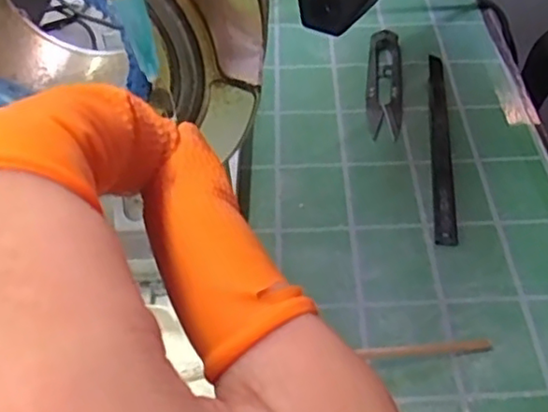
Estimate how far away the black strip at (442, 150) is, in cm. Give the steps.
Opposite edges: (436, 55), (446, 245)
Actual span ≈ 11.2 cm
Span in pixels = sqrt((446 - 436)^2 + (245 - 55)^2) = 190 px
Focal length ≈ 630 px
Depth = focal length * actual span / span in pixels = 630 * 11.2 / 190 = 37.1 cm
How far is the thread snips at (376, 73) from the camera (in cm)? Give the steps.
Opposite edges: (376, 32), (376, 139)
Actual span ≈ 7.0 cm
Span in pixels = 139 - 32 = 107 px
Depth = focal length * actual span / span in pixels = 630 * 7.0 / 107 = 41.2 cm
